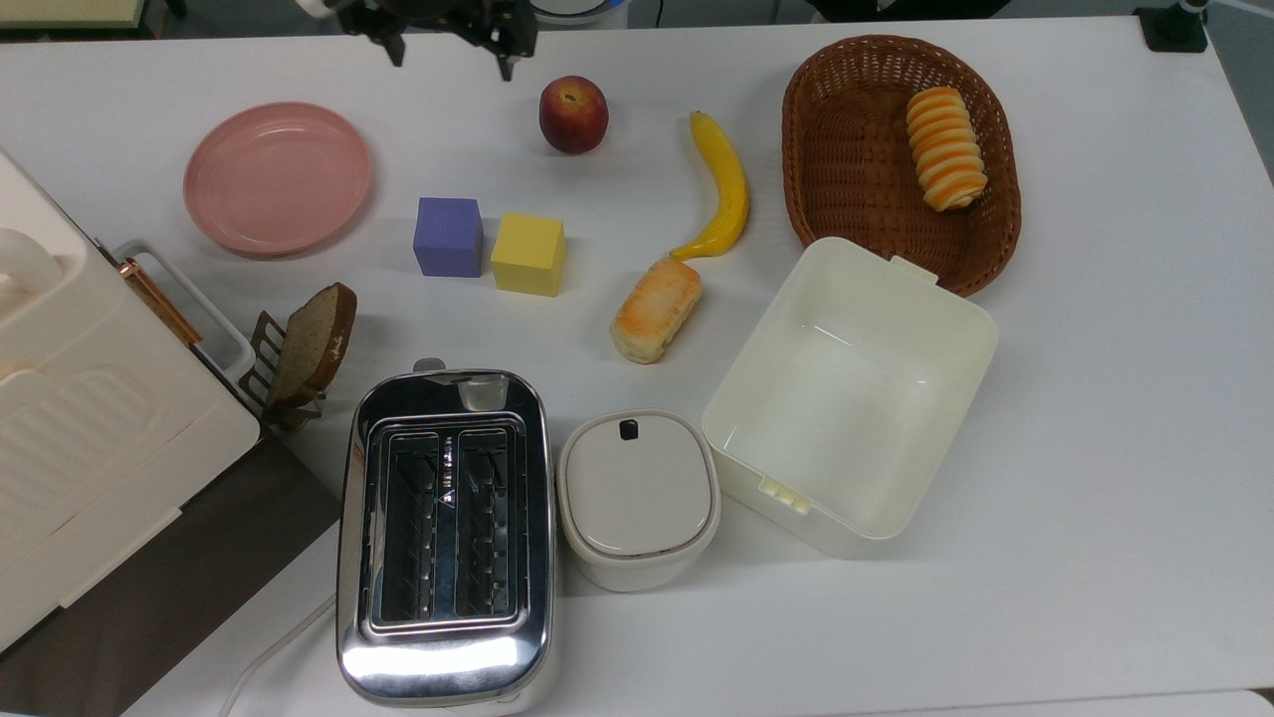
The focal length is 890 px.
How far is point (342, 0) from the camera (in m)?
0.556
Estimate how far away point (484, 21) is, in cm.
67.9
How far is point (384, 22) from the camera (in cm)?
67.3
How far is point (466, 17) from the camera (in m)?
0.654
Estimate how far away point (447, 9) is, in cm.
61.9
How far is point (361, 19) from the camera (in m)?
0.692
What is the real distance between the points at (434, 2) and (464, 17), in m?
0.051
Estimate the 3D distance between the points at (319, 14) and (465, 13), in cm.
12.6
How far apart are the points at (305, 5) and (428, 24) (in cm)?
14.2
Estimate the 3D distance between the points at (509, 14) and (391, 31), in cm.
10.2
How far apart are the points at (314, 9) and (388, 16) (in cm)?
14.0
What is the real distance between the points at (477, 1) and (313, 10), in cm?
13.6
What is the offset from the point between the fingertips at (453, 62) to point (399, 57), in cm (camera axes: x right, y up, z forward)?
-4.4, 0.3, -0.4
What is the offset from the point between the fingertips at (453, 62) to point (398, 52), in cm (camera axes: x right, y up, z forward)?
-4.3, 0.5, -0.9
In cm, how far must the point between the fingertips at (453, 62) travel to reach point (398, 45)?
4.5
